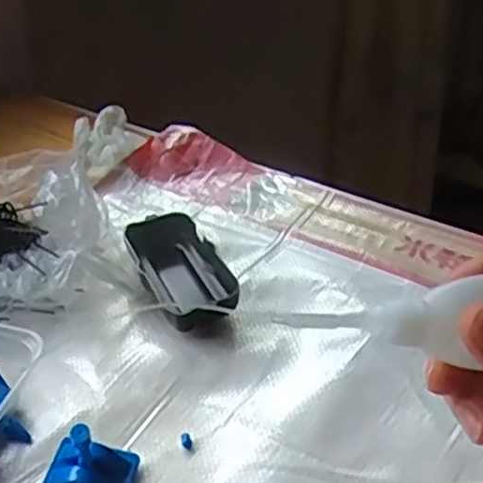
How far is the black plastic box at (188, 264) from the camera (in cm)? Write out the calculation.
Edges: (147, 217), (215, 316)
Physical size ≈ 8.2 cm
Size in the image = √((215 − 147)² + (316 − 217)²) = 120 px
Focal length ≈ 720 px
Distance = focal length × physical size / size in the image = 720 × 8.2 / 120 = 49.2 cm
